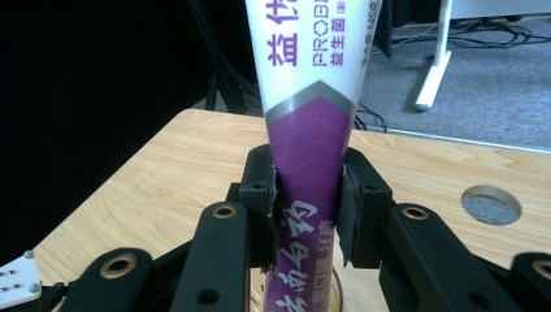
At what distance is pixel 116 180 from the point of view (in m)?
0.500

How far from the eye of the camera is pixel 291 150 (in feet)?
0.271

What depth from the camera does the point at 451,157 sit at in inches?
13.43

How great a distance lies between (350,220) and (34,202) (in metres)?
1.019

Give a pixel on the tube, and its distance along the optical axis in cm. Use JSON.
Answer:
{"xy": [311, 130], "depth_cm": 7.9}

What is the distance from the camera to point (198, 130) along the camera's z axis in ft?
1.776

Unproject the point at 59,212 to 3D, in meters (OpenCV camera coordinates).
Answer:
(-0.663, 0.175, 0.861)

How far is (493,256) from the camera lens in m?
0.253

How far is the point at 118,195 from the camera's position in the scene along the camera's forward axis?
46.6 centimetres

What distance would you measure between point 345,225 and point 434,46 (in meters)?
1.925

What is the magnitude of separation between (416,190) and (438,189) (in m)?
0.023

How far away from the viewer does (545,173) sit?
0.296 m

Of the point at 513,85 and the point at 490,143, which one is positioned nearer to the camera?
the point at 490,143

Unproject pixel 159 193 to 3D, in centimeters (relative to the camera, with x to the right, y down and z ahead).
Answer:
(-18.2, 5.9, 44.4)

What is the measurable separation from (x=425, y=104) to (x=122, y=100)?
1249 millimetres

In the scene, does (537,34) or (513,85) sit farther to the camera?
(537,34)

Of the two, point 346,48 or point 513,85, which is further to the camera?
point 513,85

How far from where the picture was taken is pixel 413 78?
1.486 meters
